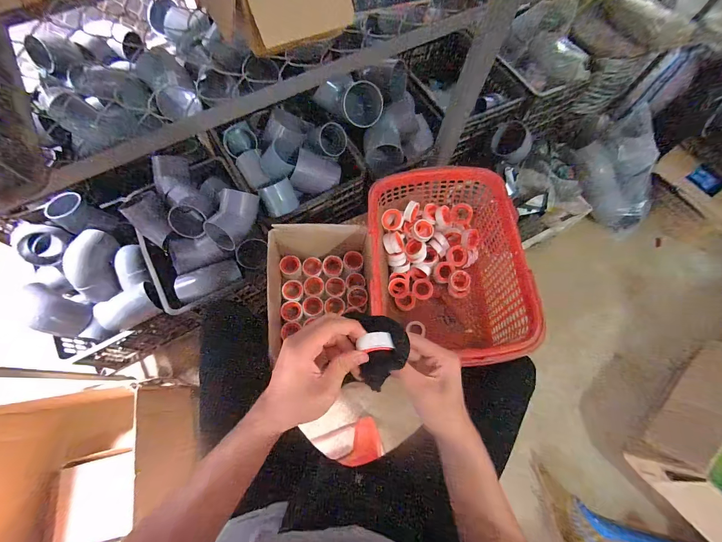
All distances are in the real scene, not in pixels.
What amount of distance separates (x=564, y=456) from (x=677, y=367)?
1.554ft

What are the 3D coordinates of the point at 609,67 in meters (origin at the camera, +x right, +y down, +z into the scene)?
(0.938, -0.767, 1.151)

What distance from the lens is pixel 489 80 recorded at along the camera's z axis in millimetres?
1123

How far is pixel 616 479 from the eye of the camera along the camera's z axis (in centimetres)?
101.8

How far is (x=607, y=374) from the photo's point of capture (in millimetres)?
1087

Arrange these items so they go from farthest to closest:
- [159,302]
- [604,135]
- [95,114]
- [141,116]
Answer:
[604,135], [141,116], [95,114], [159,302]

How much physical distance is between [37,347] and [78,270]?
81.2 cm

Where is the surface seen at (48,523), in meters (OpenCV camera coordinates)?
(-0.891, 0.720, 0.867)

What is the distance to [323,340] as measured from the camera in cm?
33.9

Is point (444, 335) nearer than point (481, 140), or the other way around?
point (444, 335)

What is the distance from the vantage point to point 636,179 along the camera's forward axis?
3.773 feet

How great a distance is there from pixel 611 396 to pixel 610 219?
694 mm

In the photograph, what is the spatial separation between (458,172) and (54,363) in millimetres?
1795

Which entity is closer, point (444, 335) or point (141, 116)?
point (444, 335)

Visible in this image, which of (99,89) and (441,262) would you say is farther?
(99,89)

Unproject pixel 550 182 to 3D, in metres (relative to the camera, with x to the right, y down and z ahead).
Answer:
(0.667, -0.313, 1.073)

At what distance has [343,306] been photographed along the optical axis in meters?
0.805

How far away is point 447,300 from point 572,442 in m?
0.791

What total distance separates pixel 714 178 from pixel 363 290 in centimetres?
144.0

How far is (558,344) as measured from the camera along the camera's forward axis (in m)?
1.205

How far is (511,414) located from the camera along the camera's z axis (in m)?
0.609

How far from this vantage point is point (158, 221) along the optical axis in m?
0.864

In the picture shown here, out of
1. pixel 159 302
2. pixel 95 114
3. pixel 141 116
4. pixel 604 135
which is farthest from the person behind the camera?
pixel 604 135
